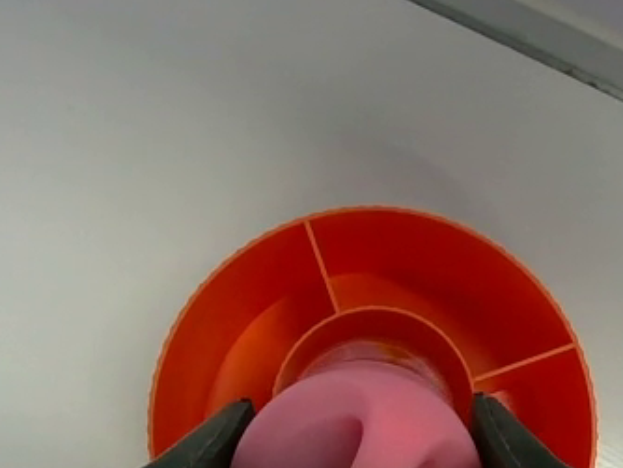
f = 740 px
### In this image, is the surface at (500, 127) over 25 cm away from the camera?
Yes.

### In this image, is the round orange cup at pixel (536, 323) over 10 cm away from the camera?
Yes.

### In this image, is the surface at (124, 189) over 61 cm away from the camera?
No.

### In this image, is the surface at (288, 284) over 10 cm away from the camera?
Yes.

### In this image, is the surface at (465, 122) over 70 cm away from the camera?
No.

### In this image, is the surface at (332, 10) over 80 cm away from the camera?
No.

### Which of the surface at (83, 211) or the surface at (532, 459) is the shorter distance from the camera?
The surface at (532, 459).

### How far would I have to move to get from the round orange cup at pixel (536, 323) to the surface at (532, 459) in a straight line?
Roughly 17 cm.

